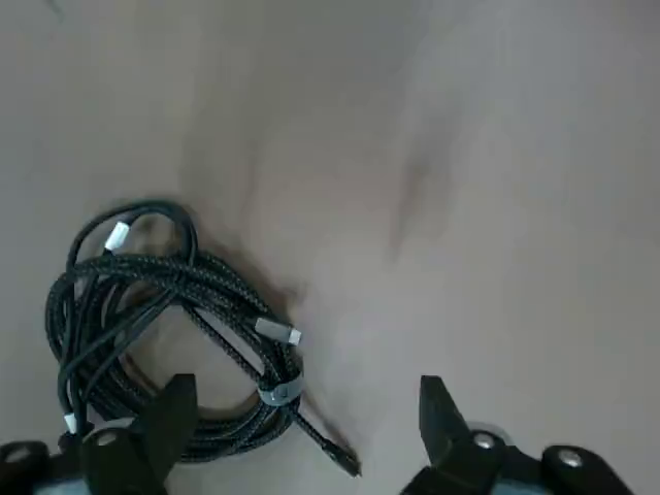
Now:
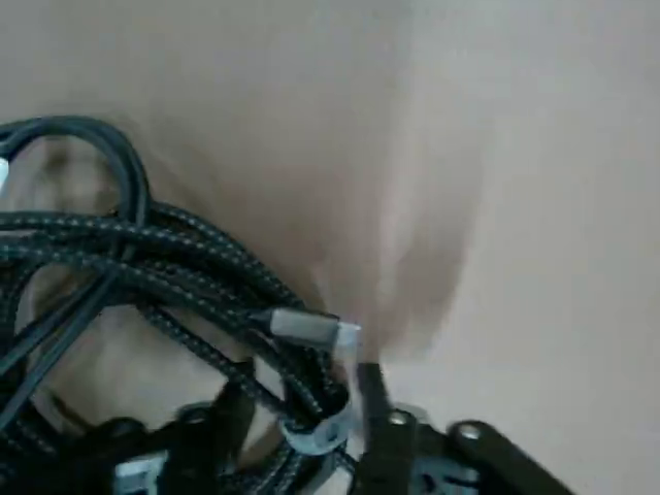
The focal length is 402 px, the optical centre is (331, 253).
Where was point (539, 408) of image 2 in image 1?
hidden
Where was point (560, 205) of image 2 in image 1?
[451, 262]
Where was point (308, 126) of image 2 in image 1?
[303, 204]
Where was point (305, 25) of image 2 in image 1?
[306, 149]
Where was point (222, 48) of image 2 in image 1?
[259, 158]
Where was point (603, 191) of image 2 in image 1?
[478, 256]
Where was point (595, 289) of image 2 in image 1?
[473, 316]
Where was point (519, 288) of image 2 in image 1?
[424, 310]
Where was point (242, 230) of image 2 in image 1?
[260, 259]
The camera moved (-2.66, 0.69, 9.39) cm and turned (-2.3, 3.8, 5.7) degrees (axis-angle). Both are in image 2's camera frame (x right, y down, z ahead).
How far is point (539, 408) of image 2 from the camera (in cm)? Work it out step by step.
Match in image 1: hidden, so can't triangulate
Depth by eye ≈ 15.7 cm
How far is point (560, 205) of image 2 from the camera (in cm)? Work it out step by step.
Match in image 1: (451, 262)
Lens distortion: small
Without the rotation = (451, 262) rotated by (2.3, -3.8, -5.7) degrees = (422, 235)
Disparity in x = 422 - 560 = -138 px
Pixels from centre = 422 - 331 = 91 px
Depth = (focal length × move right - pixels from centre × move ahead) / disparity = (402 × (-2.66) - 91 × 9.39) / (-138) = (-1069.32 - 854.49) / (-138) = -1923.81 / (-138) = 13.9 cm
